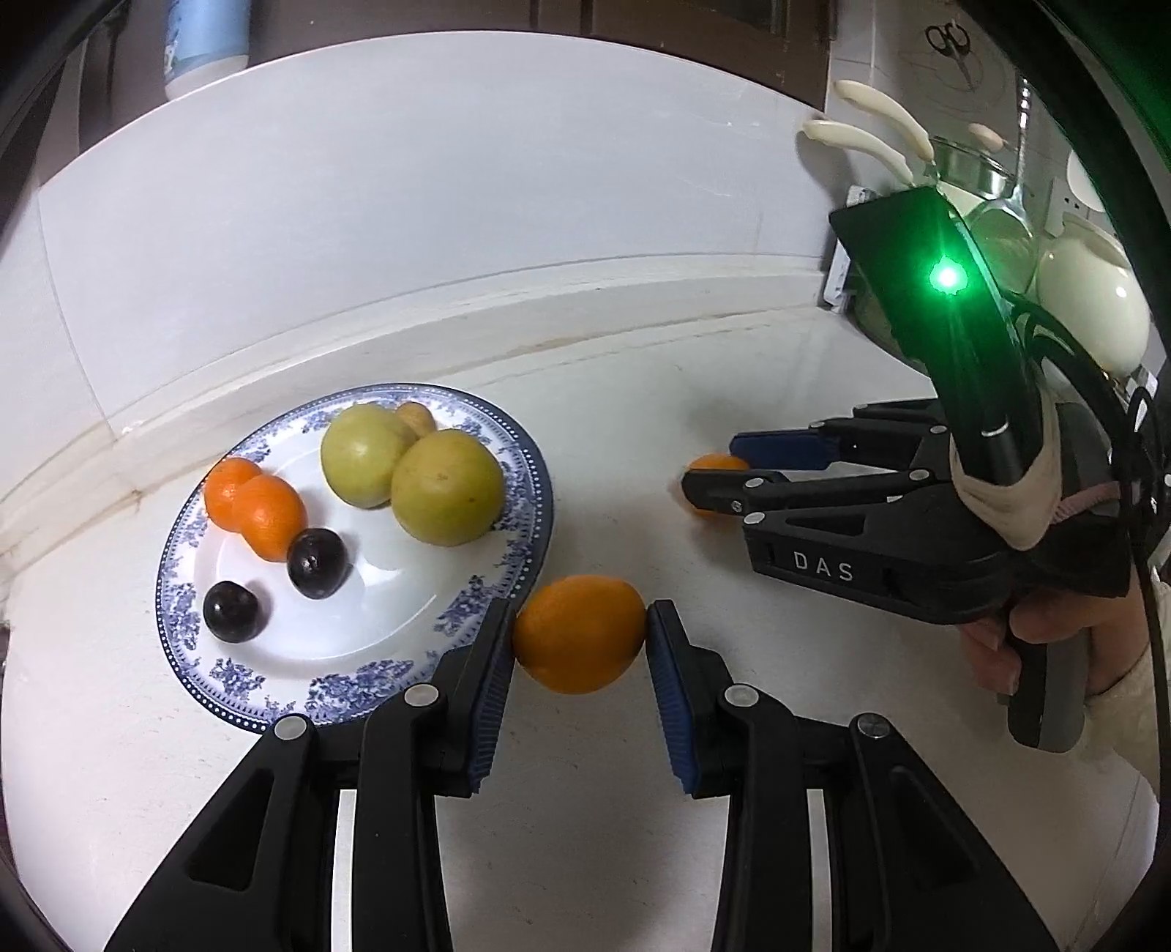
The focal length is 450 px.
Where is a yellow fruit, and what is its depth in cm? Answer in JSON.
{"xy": [449, 484], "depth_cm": 17.0}
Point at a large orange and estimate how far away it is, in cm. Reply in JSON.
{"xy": [229, 474], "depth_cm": 17.8}
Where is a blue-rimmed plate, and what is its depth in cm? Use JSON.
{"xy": [327, 659], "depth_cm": 15.1}
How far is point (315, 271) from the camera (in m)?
0.22
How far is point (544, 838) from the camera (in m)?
0.12
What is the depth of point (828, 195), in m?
0.37
